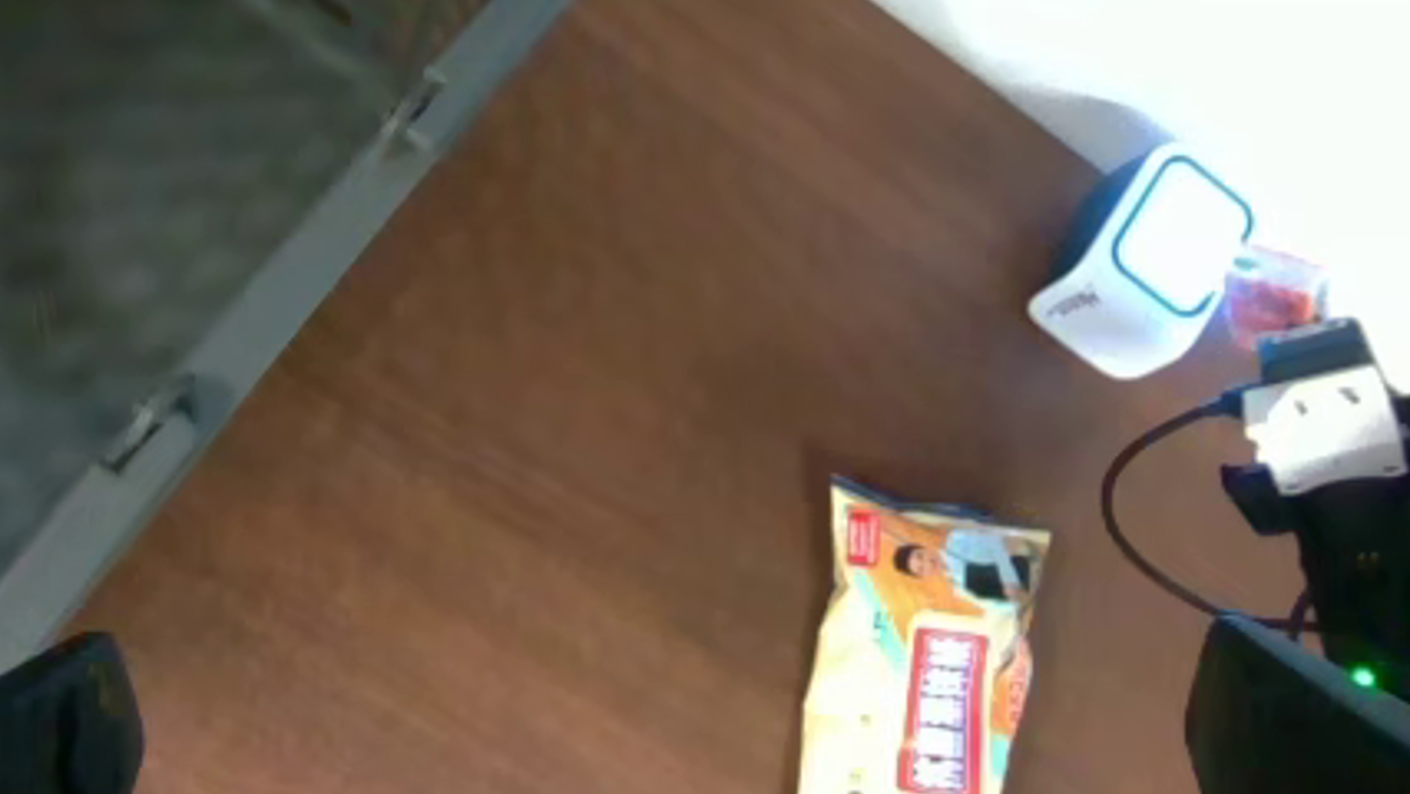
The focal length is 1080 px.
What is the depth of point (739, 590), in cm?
57.5
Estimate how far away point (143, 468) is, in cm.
23.9
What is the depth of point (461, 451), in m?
0.546
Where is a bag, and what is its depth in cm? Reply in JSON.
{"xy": [921, 646], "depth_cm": 56.3}
